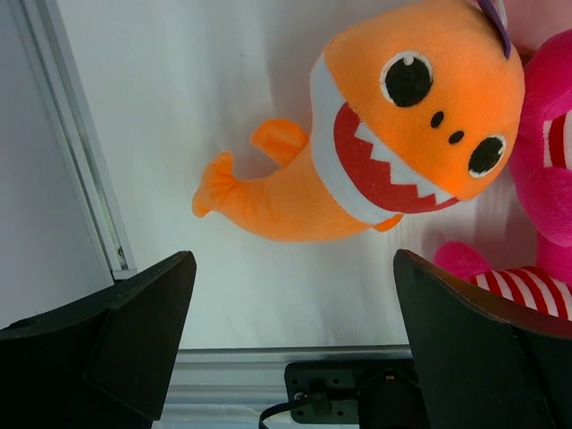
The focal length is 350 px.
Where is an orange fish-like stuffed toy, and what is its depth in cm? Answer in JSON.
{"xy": [417, 87], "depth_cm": 15.7}
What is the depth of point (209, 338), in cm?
34.7
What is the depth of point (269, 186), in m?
0.241
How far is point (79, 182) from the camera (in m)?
0.335
